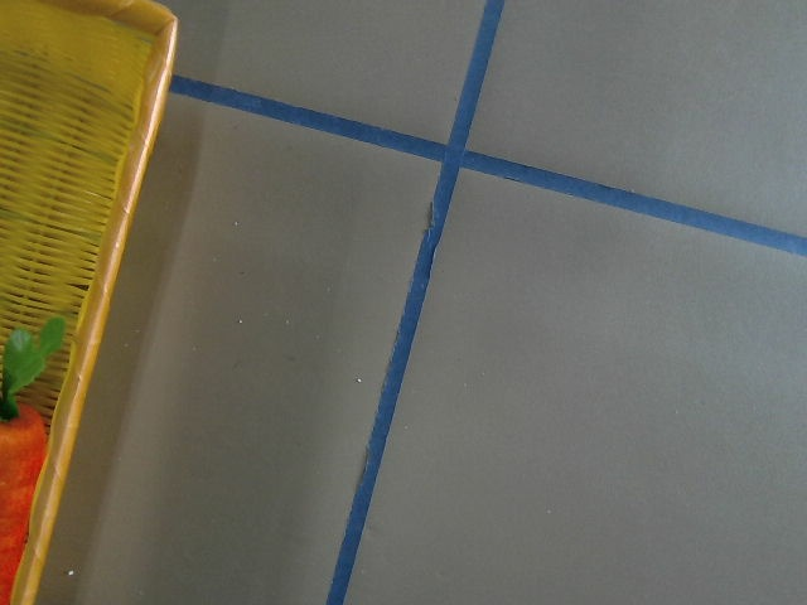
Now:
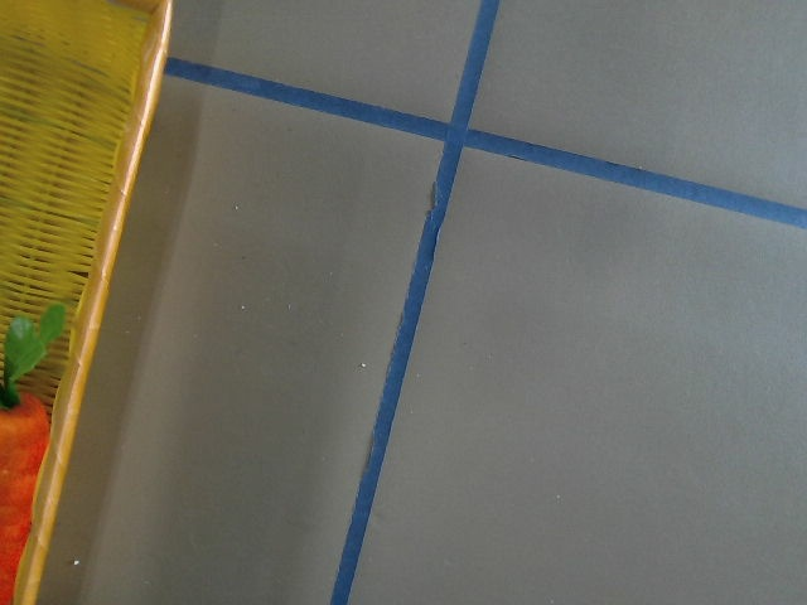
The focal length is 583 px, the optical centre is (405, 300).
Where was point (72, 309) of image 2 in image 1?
[72, 322]
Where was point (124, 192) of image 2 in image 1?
[127, 210]
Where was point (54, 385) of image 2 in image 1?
[53, 396]
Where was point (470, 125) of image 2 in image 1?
[468, 147]
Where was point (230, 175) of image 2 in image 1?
[230, 192]
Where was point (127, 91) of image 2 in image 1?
[131, 108]
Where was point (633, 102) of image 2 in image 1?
[626, 127]
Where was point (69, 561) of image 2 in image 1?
[64, 572]
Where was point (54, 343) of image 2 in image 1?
[54, 355]
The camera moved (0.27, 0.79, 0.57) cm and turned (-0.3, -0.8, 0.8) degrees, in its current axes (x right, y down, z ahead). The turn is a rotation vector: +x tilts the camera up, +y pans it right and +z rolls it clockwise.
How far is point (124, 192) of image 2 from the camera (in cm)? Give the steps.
Same point in image 1: (127, 210)
Lens distortion: small
With the camera's turn undone = (127, 210) rotated by (0.3, 0.8, -0.8) degrees = (135, 211)
Disparity in y = 211 − 192 = 19 px
Pixels from centre = 211 − 300 = -89 px
Depth = (focal length × move down − pixels from centre × move ahead) ÷ disparity = (583 × 0.79 − (-89) × 0.57) ÷ 19 = (460.57 − (-50.73)) ÷ 19 = 511.3 ÷ 19 = 26.9 cm
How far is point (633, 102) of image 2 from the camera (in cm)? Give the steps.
Same point in image 1: (626, 127)
Lens distortion: small
With the camera's turn undone = (626, 127) rotated by (0.3, 0.8, -0.8) degrees = (633, 120)
Disparity in y = 120 − 102 = 18 px
Pixels from centre = 120 − 300 = -180 px
Depth = (focal length × move down − pixels from centre × move ahead) ÷ disparity = (583 × 0.79 − (-180) × 0.57) ÷ 18 = (460.57 − (-102.6)) ÷ 18 = 563.17 ÷ 18 = 31.3 cm
